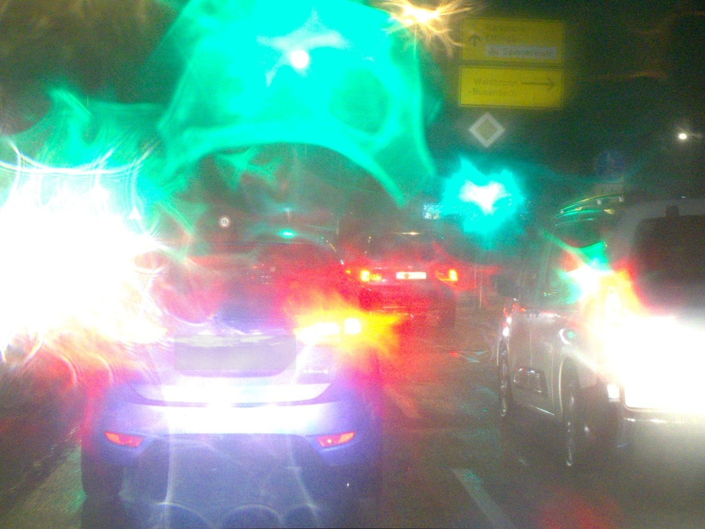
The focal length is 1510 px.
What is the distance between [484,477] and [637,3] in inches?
791

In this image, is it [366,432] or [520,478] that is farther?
[520,478]

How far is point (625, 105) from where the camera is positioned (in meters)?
32.6

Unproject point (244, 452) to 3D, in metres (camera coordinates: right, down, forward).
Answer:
(-0.56, 0.97, 7.86)

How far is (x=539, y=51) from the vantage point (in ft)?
107

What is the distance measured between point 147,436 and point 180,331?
57cm

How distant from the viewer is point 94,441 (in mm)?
7936

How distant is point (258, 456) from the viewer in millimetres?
7845

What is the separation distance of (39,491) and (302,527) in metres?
1.38

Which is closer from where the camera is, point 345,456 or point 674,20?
point 345,456

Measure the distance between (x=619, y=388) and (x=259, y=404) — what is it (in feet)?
7.45

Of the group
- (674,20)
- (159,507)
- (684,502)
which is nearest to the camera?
(159,507)

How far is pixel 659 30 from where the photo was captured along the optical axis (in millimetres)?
32345

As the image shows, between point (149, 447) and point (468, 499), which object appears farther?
point (468, 499)

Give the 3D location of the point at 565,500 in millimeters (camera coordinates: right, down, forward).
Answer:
(1248, 1376, 8877)

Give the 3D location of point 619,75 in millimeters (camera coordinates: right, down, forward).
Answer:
(5759, -4055, 32581)

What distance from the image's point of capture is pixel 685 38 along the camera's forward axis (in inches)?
1268

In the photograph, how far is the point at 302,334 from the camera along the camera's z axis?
797 cm

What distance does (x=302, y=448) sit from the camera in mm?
7881

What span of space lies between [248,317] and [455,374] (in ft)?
3.72

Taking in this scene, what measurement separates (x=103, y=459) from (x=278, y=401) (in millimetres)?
959

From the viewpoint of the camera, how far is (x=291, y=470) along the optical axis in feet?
26.0

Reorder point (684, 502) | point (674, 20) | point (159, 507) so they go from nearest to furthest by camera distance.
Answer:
point (159, 507), point (684, 502), point (674, 20)
